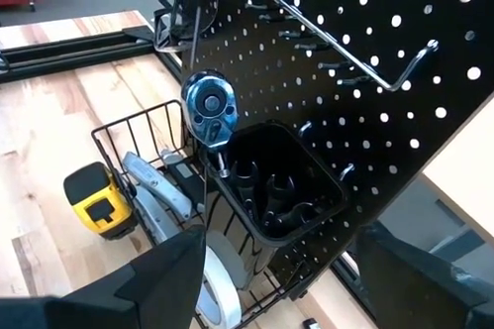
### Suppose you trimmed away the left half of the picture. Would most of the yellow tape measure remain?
No.

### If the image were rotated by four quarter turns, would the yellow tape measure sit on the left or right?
Left.

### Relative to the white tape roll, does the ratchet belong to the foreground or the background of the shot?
The foreground.

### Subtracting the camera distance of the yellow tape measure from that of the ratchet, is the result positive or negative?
Negative.

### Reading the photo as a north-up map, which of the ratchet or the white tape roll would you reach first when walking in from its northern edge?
The ratchet.

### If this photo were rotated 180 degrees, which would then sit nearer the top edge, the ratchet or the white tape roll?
The white tape roll.

